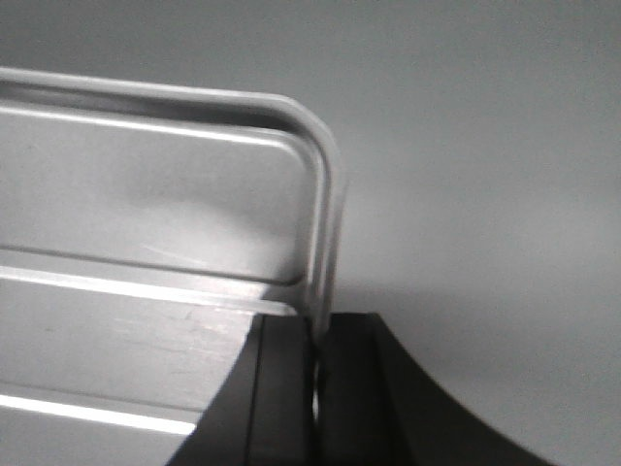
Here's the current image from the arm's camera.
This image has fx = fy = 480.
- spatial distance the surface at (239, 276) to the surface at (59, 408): 7.4 centimeters
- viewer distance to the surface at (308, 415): 7.7 centimeters
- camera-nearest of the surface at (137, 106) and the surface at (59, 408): The surface at (137, 106)
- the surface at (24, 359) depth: 14.7 centimeters
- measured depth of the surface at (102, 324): 14.0 centimeters
